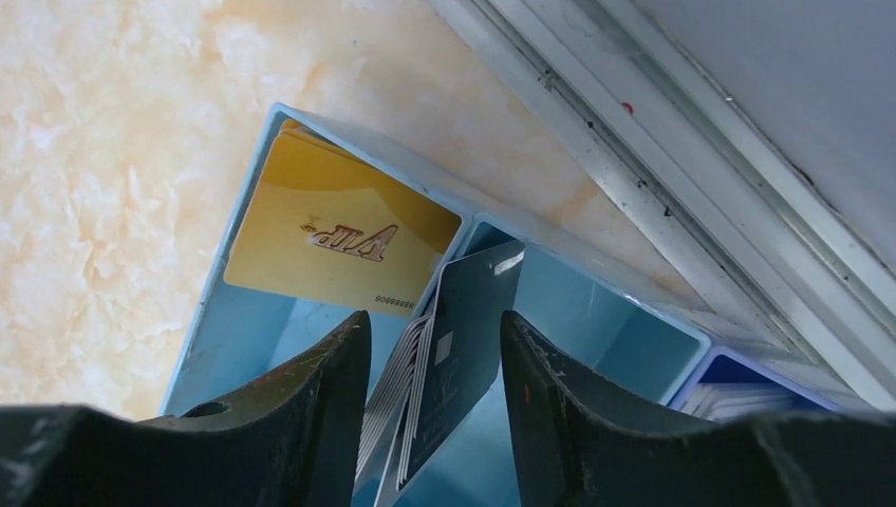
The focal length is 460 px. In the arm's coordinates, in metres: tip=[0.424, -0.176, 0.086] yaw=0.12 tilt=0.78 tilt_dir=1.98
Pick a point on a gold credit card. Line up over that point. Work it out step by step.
Gold credit card: pixel (343, 237)
Going straight down, the gripper lands at: (436, 319)
Gap right in the picture ~ -0.035 m
Gap up in the picture ~ 0.025 m
Picture right, in the arm's axes = (cos(yaw), sin(yaw)) = (cos(0.12), sin(0.12)) = (0.993, 0.120)
Picture up, in the arm's axes = (-sin(yaw), cos(yaw)) = (-0.120, 0.993)
Move = gap right * picture right + gap up * picture up = -0.035 * (0.993, 0.120) + 0.025 * (-0.120, 0.993) = (-0.038, 0.021) m
Goal = tip + move = (0.424, -0.176) + (-0.038, 0.021) = (0.386, -0.155) m
Length of the move = sqrt((-0.038)**2 + 0.021**2) = 0.043 m
Lined up already (within 0.02 m)? 0.043 >= 0.02, so no
